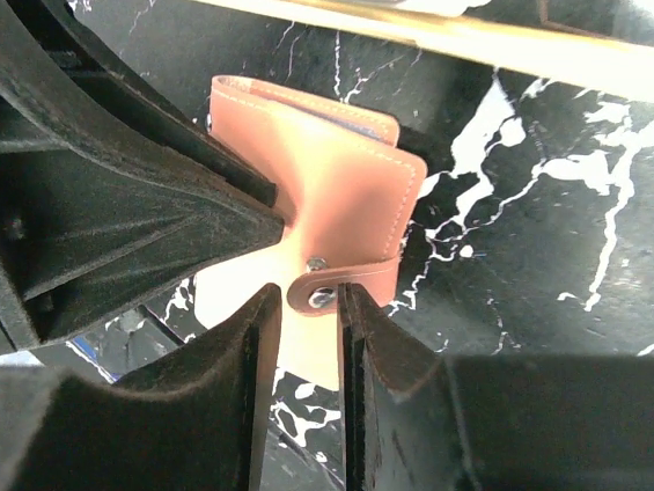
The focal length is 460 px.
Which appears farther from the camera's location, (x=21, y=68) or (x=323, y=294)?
(x=323, y=294)

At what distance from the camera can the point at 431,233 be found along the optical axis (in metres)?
0.16

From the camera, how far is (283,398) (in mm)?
232

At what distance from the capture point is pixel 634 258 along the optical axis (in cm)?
13.7

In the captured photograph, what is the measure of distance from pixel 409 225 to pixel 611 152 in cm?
6.7

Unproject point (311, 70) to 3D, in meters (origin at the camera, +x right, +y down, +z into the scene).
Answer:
(-0.005, -0.061, 0.158)

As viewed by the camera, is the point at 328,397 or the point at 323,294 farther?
the point at 328,397

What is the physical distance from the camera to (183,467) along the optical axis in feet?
0.19

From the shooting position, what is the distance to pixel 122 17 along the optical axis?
18.3 cm

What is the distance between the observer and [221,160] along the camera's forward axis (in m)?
0.14

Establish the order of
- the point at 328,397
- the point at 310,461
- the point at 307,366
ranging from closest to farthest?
the point at 307,366
the point at 328,397
the point at 310,461

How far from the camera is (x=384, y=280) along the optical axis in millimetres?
159

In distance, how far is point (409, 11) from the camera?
0.12m

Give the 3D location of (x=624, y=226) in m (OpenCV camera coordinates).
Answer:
(0.090, -0.006, 0.135)

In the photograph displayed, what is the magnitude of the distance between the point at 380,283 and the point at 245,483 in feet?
0.28

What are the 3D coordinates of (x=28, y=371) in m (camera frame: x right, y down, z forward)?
(-0.022, 0.009, 0.034)

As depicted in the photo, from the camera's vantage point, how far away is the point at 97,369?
296mm

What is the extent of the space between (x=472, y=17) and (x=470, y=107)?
0.03 meters

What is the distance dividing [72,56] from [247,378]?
0.08m

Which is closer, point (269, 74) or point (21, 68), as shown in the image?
point (21, 68)

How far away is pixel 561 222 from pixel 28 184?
147mm

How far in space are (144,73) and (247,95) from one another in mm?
64

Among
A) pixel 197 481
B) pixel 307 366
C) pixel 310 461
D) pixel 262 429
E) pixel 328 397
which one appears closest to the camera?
pixel 197 481
